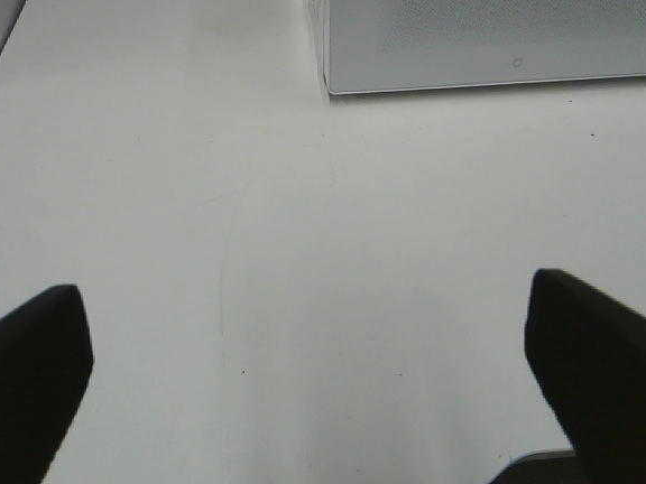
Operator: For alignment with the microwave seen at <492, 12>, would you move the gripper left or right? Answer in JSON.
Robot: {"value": "right"}
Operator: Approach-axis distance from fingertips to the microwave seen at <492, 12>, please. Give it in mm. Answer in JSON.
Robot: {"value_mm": 401}
